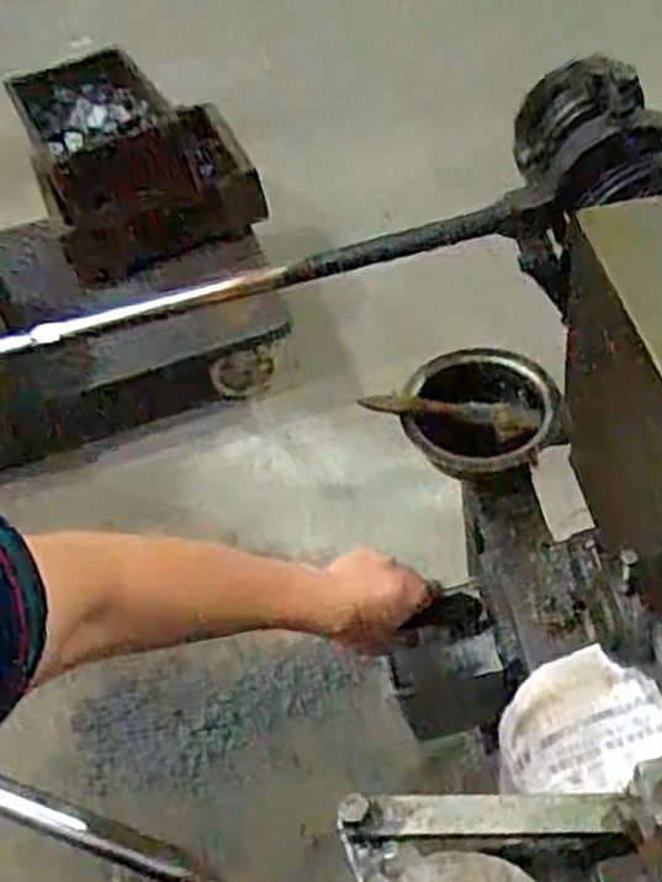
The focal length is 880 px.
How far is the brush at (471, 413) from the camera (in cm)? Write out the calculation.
Opposite edges: (358, 405), (540, 420)
Physical span parallel to the image plane ~ 15.5 cm
Apparent span = sqrt((540 - 358)**2 + (420 - 405)**2) = 183 px
Distance = focal length * physical span / apparent span = 880 * 15.5 / 183 = 74.5 cm
